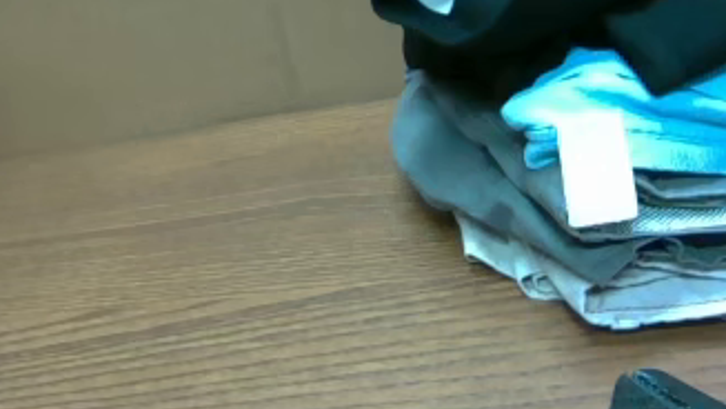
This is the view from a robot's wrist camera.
Which has the lower depth value, the spot at [376, 176] or the spot at [653, 345]?
the spot at [653, 345]

What is the depth value of the spot at [691, 98], in cm?
approx. 32 centimeters

How far off is the spot at [205, 172] from whoever took this picture, in cm?
approx. 58 centimeters

Work out how far the spot at [294, 96] is from the camera's viewpoint. In cm, please.
approx. 64 centimeters

please estimate depth for the spot at [196, 192]
In cm, please.
approx. 55 centimeters

What's the depth to the spot at [585, 23], in cm?
approx. 34 centimeters

